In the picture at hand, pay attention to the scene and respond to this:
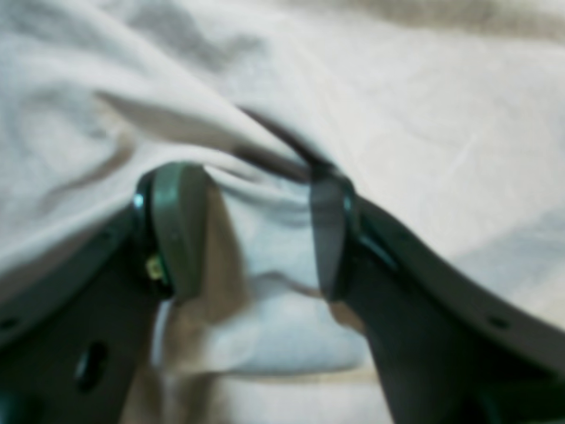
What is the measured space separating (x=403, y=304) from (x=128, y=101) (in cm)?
10.3

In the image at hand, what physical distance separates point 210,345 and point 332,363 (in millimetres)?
42

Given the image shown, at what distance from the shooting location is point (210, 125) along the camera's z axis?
10.8 cm

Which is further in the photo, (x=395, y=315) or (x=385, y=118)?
(x=385, y=118)

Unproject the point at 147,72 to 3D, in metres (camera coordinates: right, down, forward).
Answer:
(-0.046, -0.048, 0.107)

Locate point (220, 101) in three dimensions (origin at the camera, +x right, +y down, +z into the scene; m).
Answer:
(-0.021, -0.038, 0.109)

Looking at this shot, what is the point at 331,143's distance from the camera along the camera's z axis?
115 mm

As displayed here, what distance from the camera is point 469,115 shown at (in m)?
0.135

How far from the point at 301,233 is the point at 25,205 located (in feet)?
0.311

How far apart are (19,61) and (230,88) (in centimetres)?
7.3

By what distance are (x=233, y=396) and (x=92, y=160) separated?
0.094 m

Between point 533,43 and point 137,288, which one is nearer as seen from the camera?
point 137,288

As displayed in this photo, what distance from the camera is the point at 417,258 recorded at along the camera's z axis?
7.4cm

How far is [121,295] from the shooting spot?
7.6 centimetres

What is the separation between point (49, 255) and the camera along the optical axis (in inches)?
4.07

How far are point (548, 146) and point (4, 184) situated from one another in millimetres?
205

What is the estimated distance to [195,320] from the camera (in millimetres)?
108

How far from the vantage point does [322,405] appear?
0.372ft

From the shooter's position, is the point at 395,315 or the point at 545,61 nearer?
the point at 395,315

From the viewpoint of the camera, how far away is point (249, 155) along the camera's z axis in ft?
0.368

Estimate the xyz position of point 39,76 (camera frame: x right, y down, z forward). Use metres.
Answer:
(-0.084, -0.047, 0.104)
